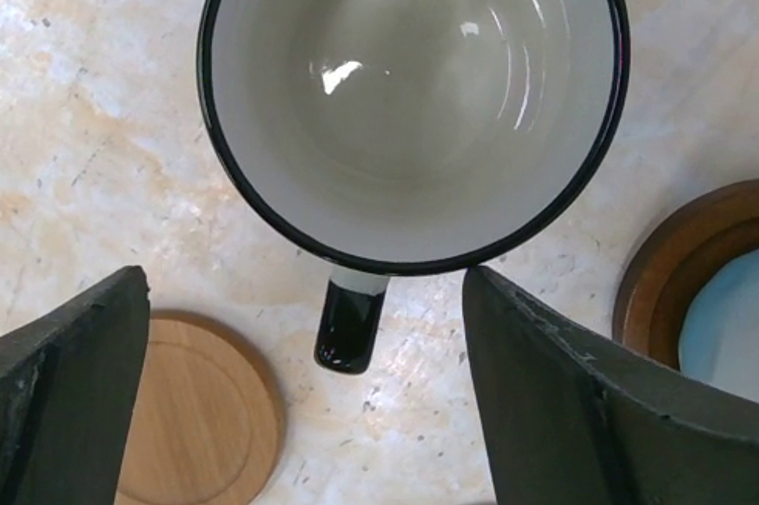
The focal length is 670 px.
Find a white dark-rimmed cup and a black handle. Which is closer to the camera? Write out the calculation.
White dark-rimmed cup: pixel (411, 53), depth ≈ 23.1 cm
Black handle: pixel (353, 308), depth ≈ 15.8 cm
Depths: 15.8 < 23.1
Closer: black handle
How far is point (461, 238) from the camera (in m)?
0.146
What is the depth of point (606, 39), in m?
0.136
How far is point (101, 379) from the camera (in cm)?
11.3
